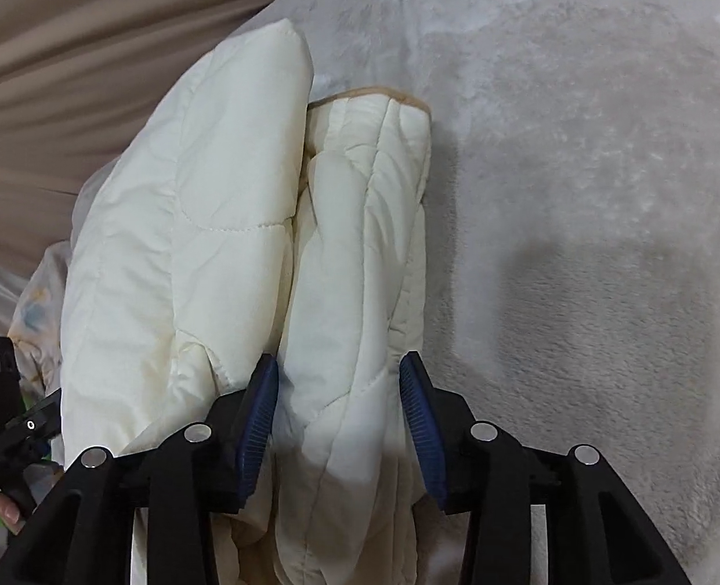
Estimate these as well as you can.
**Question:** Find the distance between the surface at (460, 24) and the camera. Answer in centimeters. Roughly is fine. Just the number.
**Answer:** 17

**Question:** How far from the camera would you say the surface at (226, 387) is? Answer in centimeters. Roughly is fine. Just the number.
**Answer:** 10

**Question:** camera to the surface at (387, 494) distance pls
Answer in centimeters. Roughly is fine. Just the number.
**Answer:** 10

